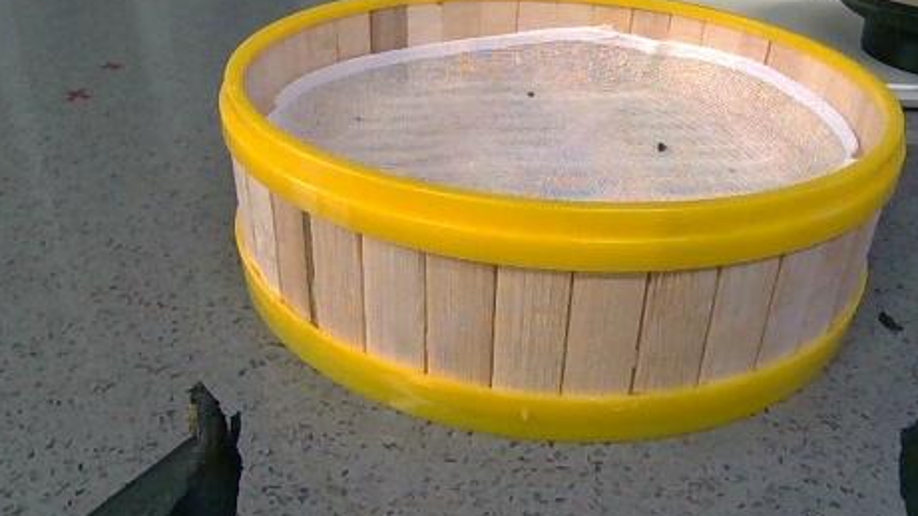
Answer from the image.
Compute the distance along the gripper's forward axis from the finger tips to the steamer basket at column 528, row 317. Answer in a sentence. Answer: The approach depth from the fingertips to the steamer basket at column 528, row 317 is about 8.3 cm.
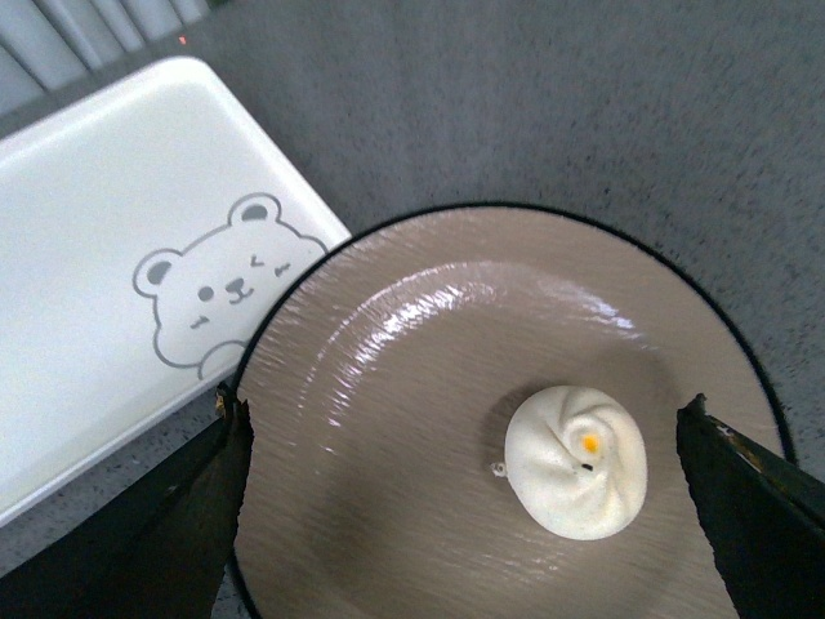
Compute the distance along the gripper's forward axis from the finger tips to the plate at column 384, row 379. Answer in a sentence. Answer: The approach depth from the fingertips to the plate at column 384, row 379 is about 11.5 cm.
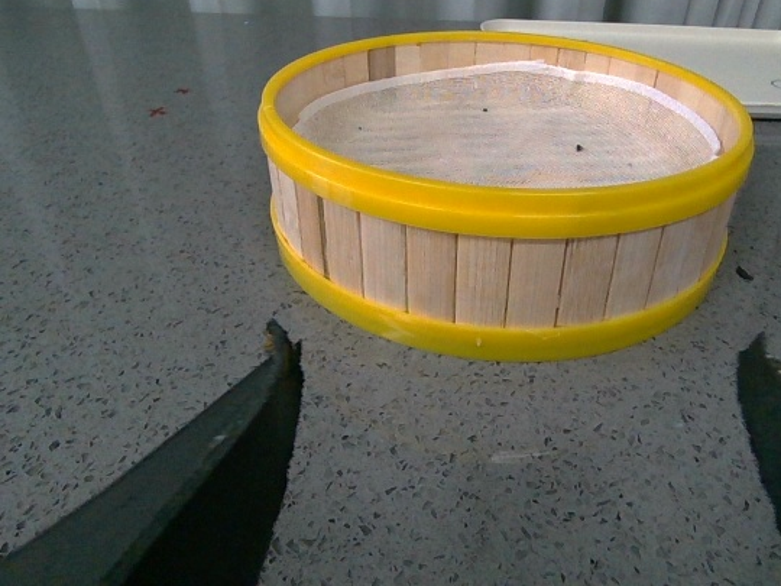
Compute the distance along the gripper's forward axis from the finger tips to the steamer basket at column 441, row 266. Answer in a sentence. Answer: The approach depth from the fingertips to the steamer basket at column 441, row 266 is about 8.6 cm.
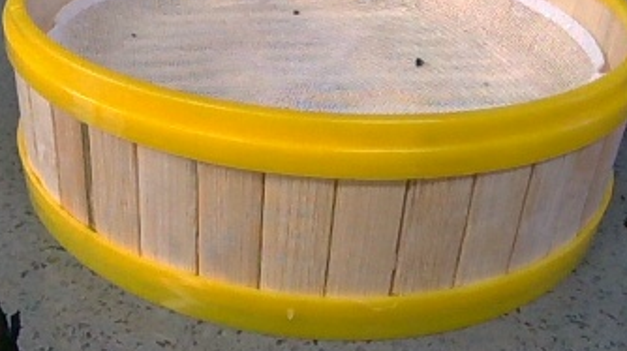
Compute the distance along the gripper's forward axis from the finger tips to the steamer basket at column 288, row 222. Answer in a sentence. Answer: The approach depth from the fingertips to the steamer basket at column 288, row 222 is about 8.3 cm.
